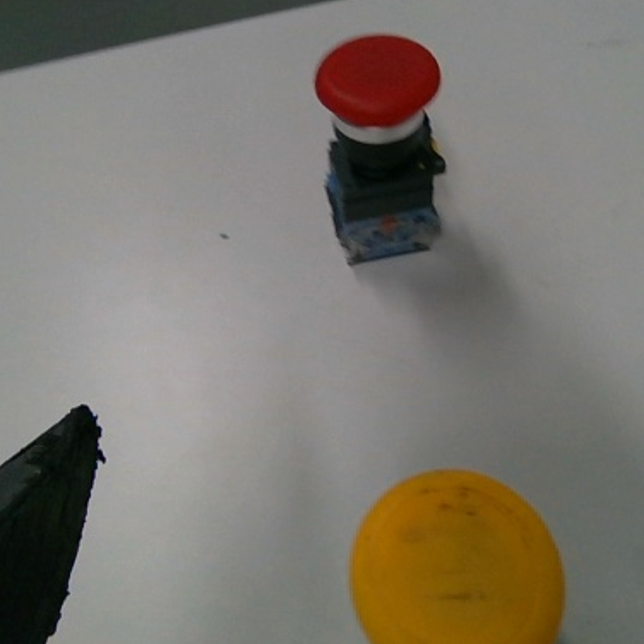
If rows were numbered upward starting from the bottom edge, which of the yellow button seen at 458,567 or the red button seen at 377,79 would be in a higher-numbered row?
the red button
Would a stick that only spans the distance from the camera to the yellow button seen at 458,567 be long enough to touch the red button seen at 377,79 from the camera?
no
Were the photo printed and hung upside down on a wall, which of the yellow button seen at 458,567 or the red button seen at 377,79 would be seen nearer the floor?
the red button
If a robot cleared objects in order of distance from the camera, nearest first, would the red button seen at 377,79 be cleared before the yellow button seen at 458,567?
no
